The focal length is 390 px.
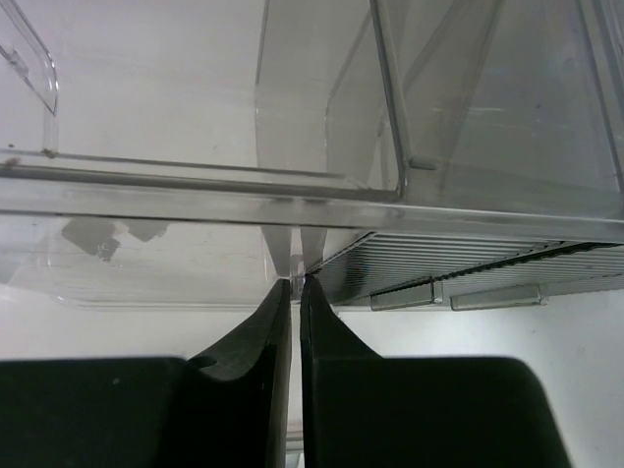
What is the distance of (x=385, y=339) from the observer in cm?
45.5

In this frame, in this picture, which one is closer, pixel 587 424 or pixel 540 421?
pixel 540 421

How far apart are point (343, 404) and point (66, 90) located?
337 millimetres

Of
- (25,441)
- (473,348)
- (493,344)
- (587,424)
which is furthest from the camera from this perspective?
(473,348)

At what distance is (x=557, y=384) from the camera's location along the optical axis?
0.215 m

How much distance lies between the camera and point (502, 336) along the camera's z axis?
0.861 feet

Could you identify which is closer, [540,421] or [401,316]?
[540,421]

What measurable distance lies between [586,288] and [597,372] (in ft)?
0.144

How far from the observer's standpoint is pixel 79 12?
270mm

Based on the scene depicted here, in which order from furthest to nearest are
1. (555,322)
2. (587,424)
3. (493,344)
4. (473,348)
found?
(473,348), (493,344), (555,322), (587,424)

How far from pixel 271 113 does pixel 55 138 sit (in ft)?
0.535

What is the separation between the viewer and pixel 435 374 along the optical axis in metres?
0.032

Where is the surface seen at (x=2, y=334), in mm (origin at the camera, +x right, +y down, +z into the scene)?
(-485, 158, 602)

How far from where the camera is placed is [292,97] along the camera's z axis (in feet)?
1.017

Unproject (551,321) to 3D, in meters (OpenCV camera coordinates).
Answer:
(0.139, 0.051, 0.223)

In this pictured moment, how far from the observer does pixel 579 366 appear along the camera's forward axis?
0.666 ft

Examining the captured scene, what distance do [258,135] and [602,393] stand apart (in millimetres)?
273

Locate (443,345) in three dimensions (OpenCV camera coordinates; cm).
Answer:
(11.4, 9.6, 33.4)

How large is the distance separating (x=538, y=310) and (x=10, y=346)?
738mm

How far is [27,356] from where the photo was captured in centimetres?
62.1

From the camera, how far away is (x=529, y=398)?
3.1cm

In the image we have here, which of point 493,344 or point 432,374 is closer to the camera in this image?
point 432,374
